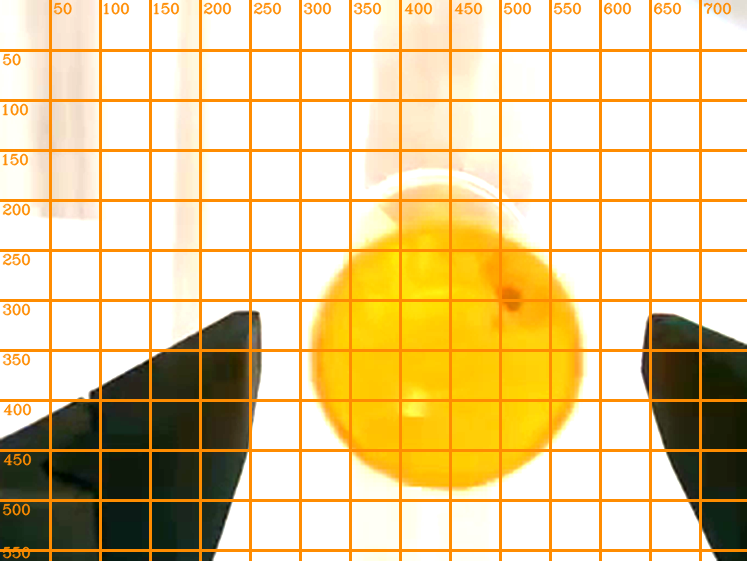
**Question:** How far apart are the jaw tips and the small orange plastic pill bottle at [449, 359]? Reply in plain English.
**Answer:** That's about 1.6 cm.

